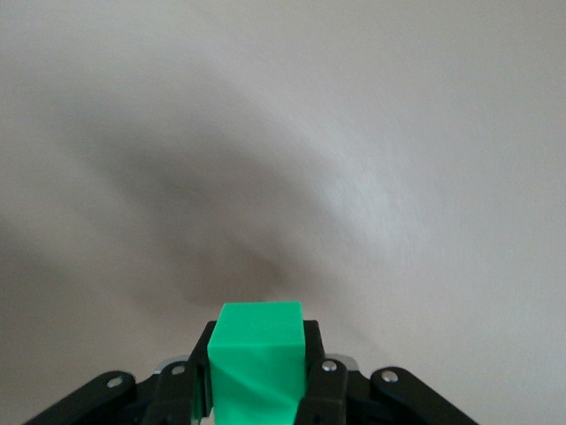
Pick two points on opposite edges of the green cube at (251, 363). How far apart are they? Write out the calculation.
Real size ~ 3.3 cm
Edges: (210, 363), (305, 363)
Apparent size = 305 - 210 = 95 px
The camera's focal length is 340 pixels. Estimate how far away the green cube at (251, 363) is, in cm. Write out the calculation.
Depth = focal length * real size / apparent size = 340 * 3.3 / 95 = 11.8 cm
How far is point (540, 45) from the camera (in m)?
0.193
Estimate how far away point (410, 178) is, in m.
0.203
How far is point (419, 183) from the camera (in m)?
0.203
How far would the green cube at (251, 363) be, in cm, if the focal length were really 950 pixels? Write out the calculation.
Depth = focal length * real size / apparent size = 950 * 3.3 / 95 = 33.0 cm
